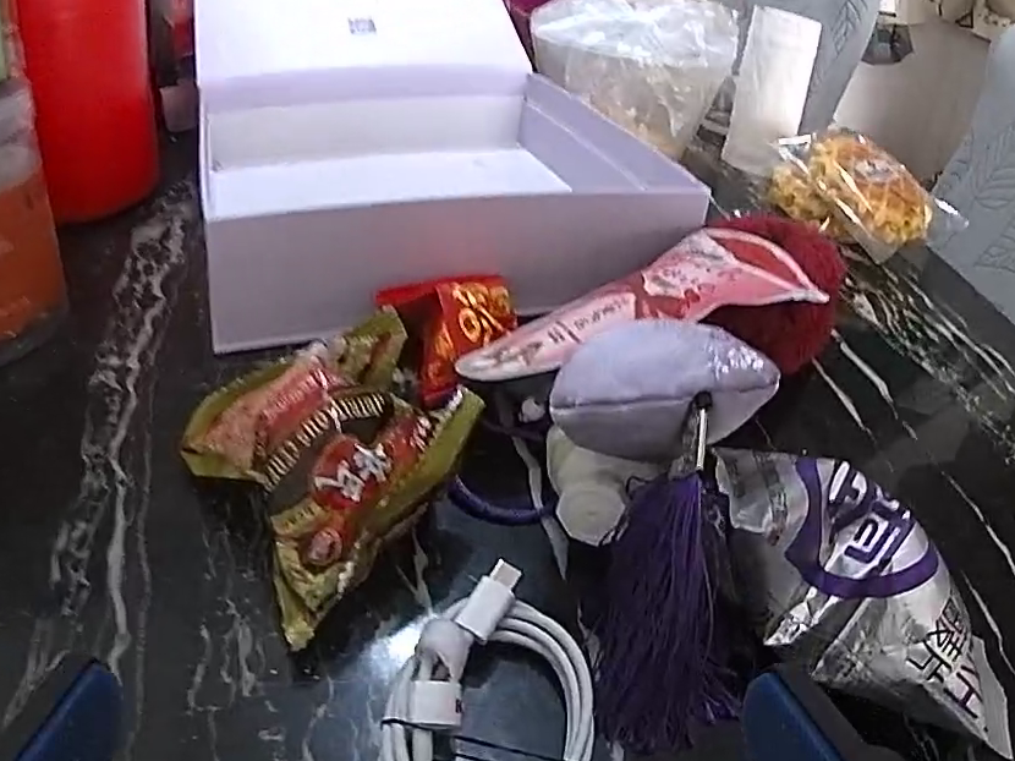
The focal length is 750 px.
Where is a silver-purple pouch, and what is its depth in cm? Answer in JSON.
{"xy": [857, 585], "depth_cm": 17.4}
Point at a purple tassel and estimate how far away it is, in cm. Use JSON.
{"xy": [660, 629], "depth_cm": 17.0}
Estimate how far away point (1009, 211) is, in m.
0.550
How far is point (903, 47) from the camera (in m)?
1.710
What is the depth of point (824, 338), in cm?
29.6
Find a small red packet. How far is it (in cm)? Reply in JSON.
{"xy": [450, 315], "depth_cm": 26.6}
